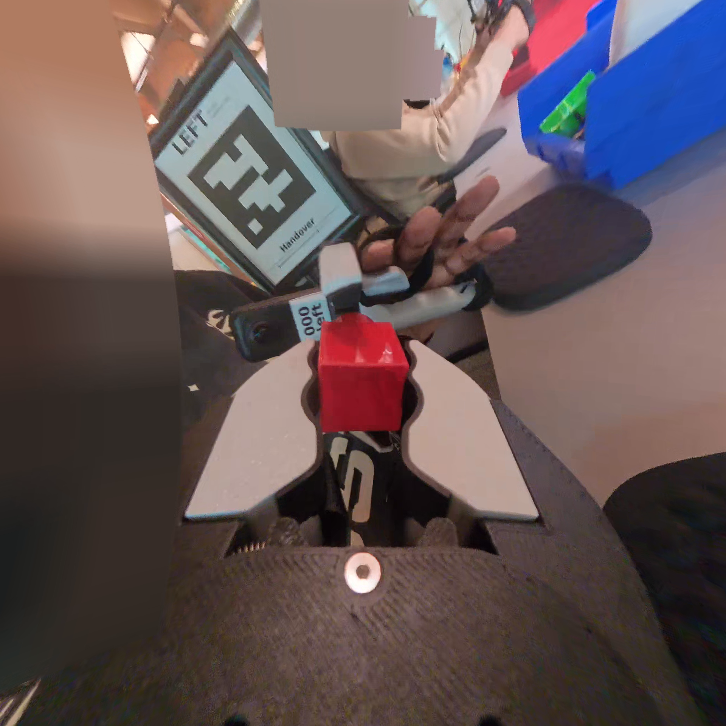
Which is the closer of the two, point (250, 119) or point (433, 112)?
point (250, 119)
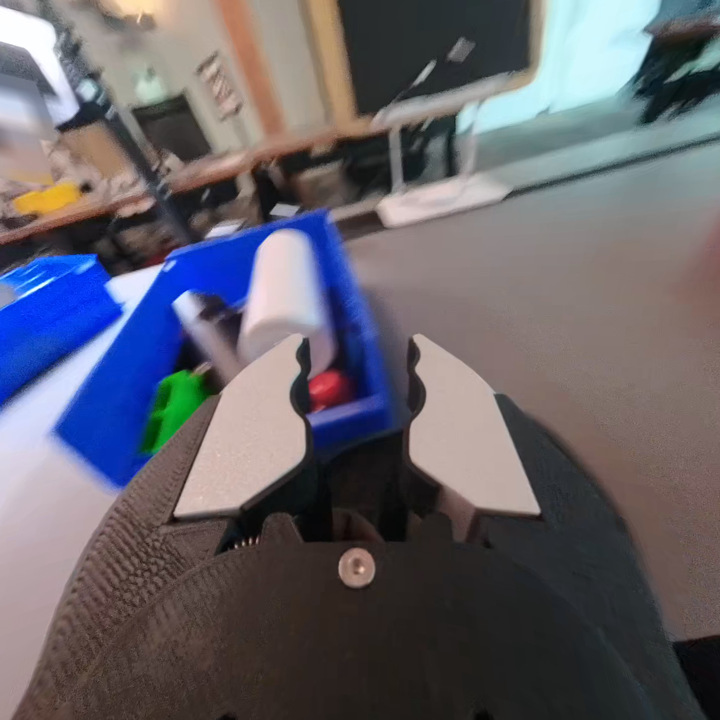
Which is the closer of the two, point (252, 52) or point (702, 508)?
point (702, 508)
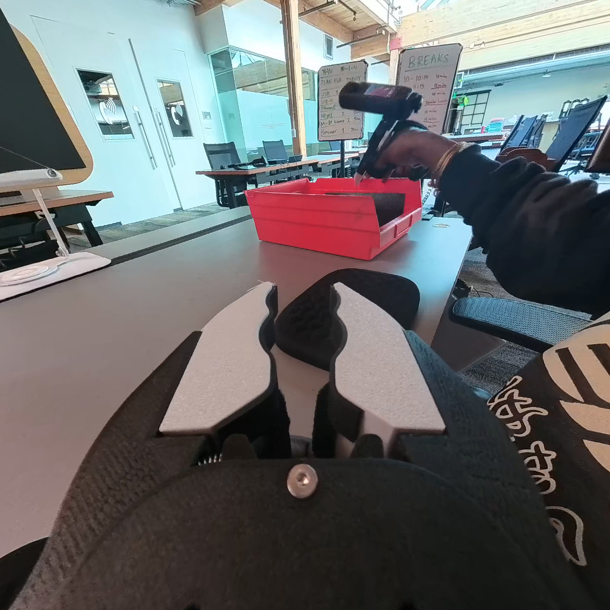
Which is the closer of the two, point (53, 15) or point (537, 166)?
point (537, 166)
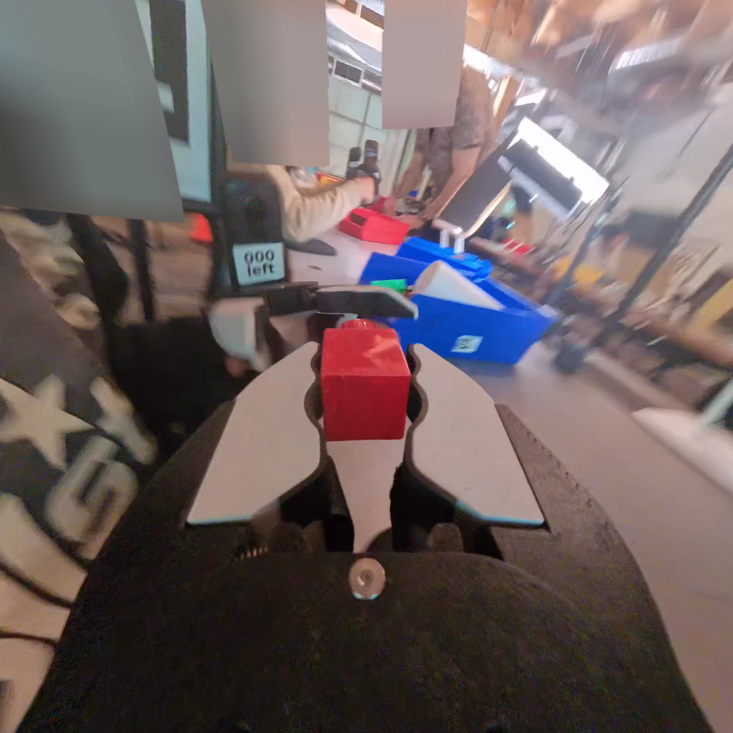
Which is the closer of the two, point (201, 123) or point (231, 186)?
point (231, 186)
